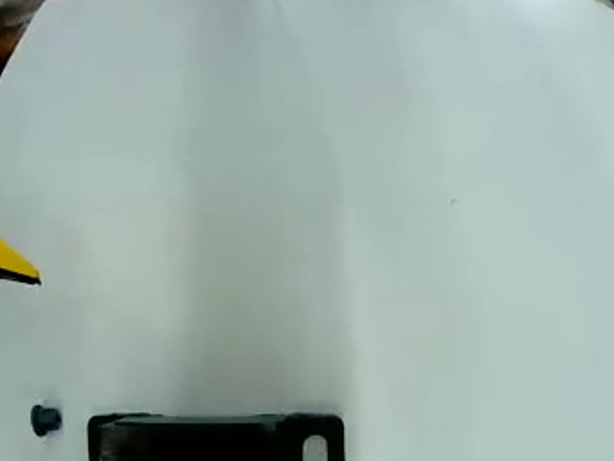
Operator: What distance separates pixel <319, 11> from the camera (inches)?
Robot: 11.6 in
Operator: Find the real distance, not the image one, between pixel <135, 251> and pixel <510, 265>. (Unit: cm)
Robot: 21.9 cm
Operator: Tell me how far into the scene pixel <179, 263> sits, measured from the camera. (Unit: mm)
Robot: 204 mm
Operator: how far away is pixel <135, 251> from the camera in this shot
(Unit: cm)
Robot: 20.8 cm
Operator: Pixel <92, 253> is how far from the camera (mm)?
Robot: 209 mm
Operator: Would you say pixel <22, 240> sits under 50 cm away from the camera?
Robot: Yes
